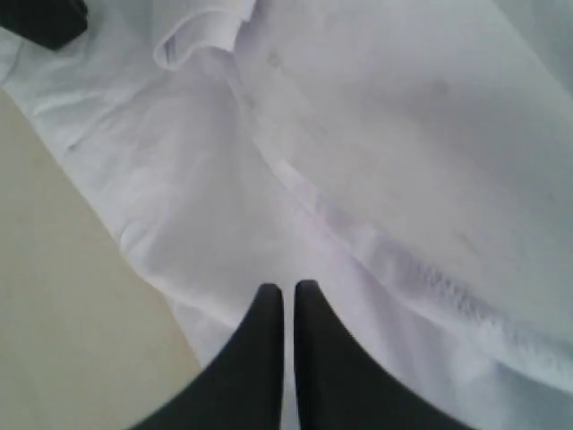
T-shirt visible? yep
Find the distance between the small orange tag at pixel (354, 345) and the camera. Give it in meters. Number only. no small orange tag in this image
